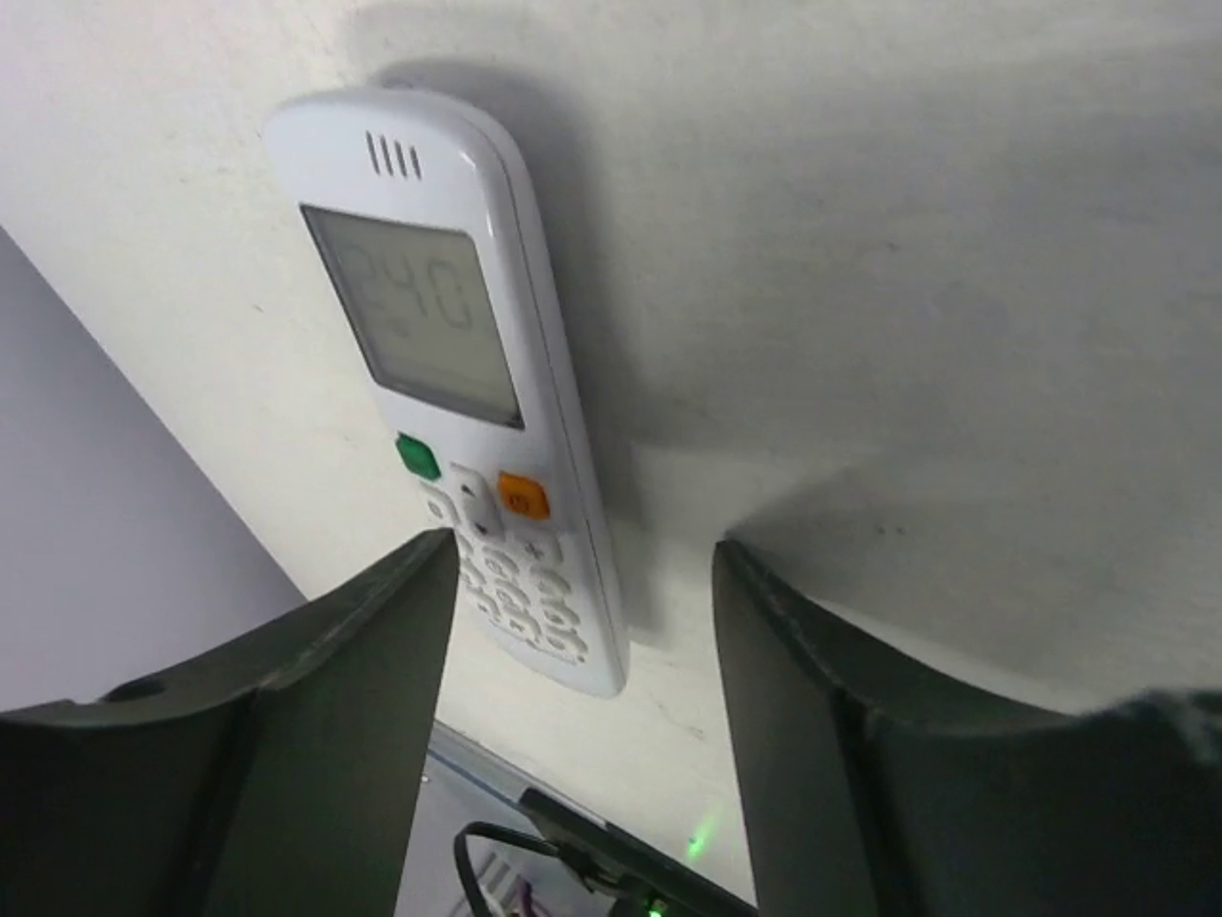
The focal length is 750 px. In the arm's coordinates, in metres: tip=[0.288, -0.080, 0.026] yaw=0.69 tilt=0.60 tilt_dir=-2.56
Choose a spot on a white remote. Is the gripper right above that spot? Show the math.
White remote: at (413, 191)
Spot straight below the gripper: (582, 553)
Gap right in the image: about -0.023 m
Gap up in the image: about 0.071 m
Image right, in the arm's axes = (cos(yaw), sin(yaw)) = (cos(0.69), sin(0.69)) = (0.771, 0.637)
Image up, in the arm's axes = (-sin(yaw), cos(yaw)) = (-0.637, 0.771)
Move = gap right * image right + gap up * image up = -0.023 * (0.771, 0.637) + 0.071 * (-0.637, 0.771) = (-0.063, 0.040) m
New position = tip + move = (0.288, -0.080) + (-0.063, 0.040) = (0.225, -0.040) m
Distance to move = sqrt((-0.063)^2 + 0.040^2) = 0.075 m
Lined up (within 0.02 m)? 0.075 >= 0.02, so no
